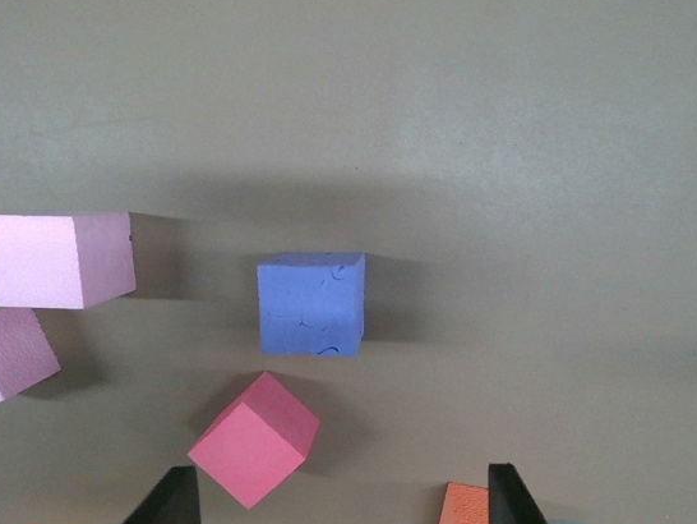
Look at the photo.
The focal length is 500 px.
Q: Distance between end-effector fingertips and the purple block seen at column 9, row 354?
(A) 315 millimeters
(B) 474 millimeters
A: A
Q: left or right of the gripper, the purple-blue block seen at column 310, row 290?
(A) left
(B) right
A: A
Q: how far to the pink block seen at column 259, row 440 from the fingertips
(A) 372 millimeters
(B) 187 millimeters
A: B
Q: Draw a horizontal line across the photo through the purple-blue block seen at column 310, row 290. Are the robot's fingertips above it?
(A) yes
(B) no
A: B
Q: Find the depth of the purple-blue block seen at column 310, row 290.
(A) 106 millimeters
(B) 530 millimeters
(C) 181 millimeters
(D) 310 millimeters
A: D
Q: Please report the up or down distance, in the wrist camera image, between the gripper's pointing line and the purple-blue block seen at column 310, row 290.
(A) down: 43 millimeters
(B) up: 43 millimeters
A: B
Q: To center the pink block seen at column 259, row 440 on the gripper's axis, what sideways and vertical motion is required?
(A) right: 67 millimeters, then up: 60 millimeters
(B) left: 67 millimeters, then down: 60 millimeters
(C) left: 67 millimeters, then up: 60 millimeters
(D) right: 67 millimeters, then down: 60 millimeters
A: B
